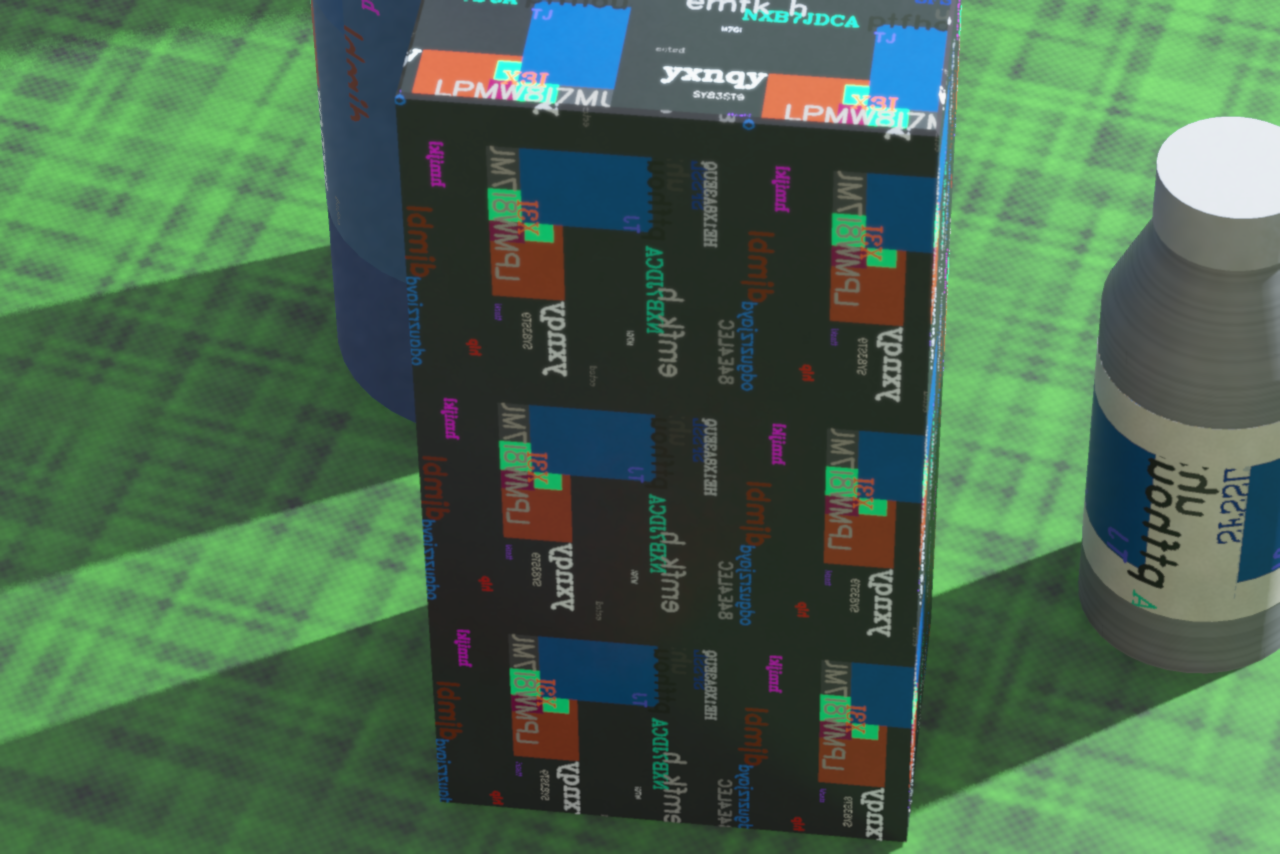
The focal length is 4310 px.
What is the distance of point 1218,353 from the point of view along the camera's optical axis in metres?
0.82

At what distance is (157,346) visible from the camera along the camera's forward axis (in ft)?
3.12

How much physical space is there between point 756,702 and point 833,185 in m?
0.13

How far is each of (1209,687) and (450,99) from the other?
231 mm

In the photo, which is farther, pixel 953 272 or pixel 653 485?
pixel 953 272

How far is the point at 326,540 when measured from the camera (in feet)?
2.97

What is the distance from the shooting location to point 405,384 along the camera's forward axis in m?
0.92

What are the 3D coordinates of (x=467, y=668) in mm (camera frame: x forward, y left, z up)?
(822, 33, -46)

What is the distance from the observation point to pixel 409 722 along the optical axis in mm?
866

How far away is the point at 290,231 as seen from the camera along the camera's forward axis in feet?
3.21

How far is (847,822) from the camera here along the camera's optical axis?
838 mm

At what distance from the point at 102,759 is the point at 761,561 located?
152mm

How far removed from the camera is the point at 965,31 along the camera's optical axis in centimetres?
102.9

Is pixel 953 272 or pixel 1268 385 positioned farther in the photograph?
pixel 953 272

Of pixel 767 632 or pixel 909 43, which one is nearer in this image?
pixel 909 43

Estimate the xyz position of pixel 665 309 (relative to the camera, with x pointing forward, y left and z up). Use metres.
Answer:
(0.753, -0.004, 0.021)

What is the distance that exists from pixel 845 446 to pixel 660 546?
1.74 inches
